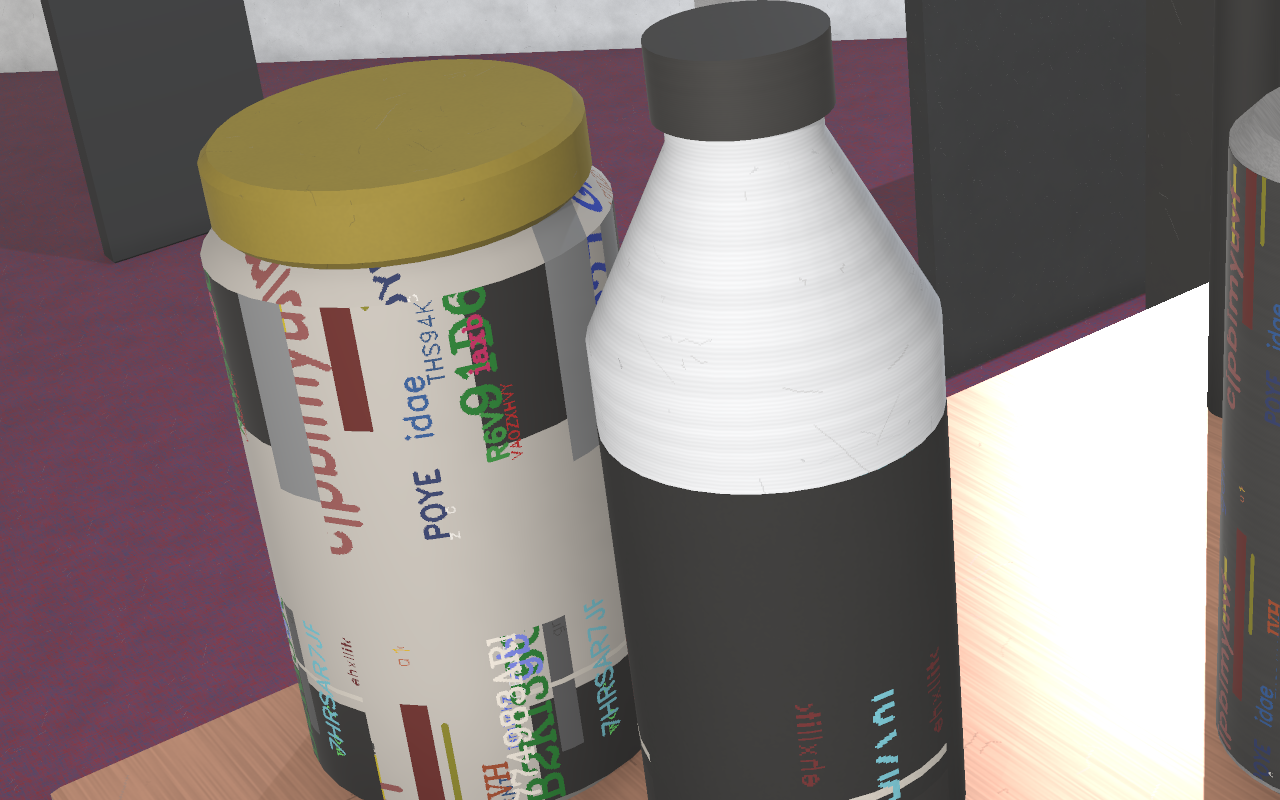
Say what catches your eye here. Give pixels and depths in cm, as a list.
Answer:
- jar (428, 421): 37.2 cm

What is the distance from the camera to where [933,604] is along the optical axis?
0.353m

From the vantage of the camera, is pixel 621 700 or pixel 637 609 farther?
pixel 621 700

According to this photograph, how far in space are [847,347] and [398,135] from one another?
0.104 metres

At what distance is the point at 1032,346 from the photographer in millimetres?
2648

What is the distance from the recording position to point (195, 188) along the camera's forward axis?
3282mm

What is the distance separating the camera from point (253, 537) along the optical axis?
7.990 ft

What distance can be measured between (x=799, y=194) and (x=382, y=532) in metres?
0.111

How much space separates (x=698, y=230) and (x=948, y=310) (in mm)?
2259

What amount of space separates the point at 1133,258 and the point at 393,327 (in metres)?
2.451

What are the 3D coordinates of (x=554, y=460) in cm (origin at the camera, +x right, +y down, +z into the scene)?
(-1.6, 1.1, 38.5)

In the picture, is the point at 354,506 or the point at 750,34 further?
the point at 354,506

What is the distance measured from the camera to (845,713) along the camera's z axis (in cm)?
34.9

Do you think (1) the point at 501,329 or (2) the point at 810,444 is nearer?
(2) the point at 810,444

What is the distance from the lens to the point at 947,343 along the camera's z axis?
2.568 metres

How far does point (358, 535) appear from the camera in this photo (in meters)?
0.385

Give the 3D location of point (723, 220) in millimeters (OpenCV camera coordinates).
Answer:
(13, -28, 321)

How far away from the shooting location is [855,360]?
1.060ft
